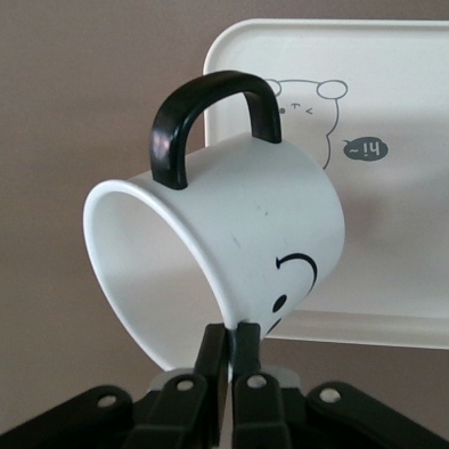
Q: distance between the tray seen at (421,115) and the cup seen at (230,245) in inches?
~7.2 in
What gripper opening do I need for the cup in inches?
Maybe 4.0 in.
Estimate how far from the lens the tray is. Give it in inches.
Looks like 10.8 in.
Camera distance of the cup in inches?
Somewhere near 5.6 in.
